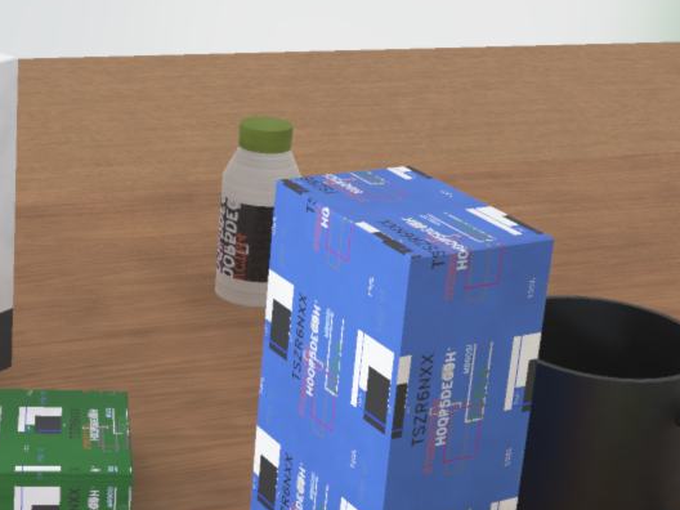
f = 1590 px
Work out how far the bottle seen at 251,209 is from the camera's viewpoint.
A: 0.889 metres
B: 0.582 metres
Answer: A
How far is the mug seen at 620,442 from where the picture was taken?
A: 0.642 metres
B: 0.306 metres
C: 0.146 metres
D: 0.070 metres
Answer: A
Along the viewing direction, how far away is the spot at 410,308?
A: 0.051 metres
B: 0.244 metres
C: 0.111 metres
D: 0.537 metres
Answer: D
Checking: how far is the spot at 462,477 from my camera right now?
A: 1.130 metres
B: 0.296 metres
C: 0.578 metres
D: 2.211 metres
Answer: C
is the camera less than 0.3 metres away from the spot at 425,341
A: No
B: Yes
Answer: A
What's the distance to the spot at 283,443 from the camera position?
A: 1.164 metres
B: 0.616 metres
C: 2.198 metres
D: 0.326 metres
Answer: B
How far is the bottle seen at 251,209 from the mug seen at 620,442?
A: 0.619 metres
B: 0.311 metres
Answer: B
